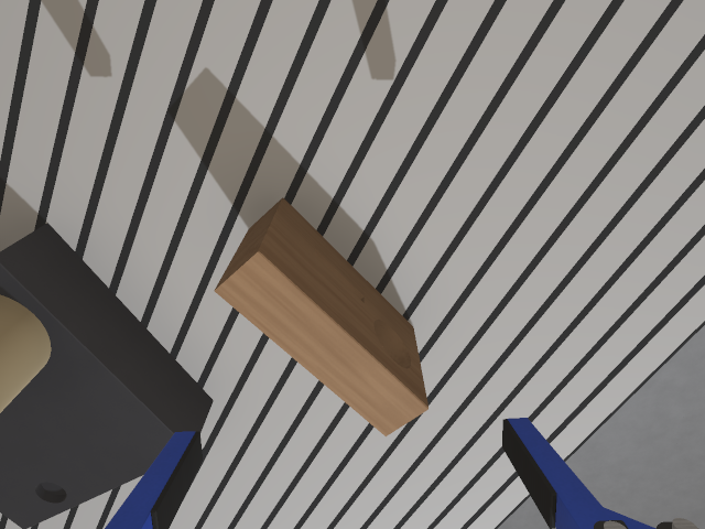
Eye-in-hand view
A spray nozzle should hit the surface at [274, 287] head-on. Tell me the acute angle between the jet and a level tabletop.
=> 90 deg
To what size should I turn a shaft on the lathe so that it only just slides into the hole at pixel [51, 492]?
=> 0.7 inches
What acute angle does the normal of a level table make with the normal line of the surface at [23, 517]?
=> 0 deg
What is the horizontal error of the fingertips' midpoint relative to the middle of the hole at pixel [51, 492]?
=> 8.4 inches
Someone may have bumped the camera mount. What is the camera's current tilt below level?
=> 64 deg
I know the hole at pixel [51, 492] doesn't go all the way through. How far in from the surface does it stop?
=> 0.2 inches
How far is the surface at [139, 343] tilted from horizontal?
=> 90 deg
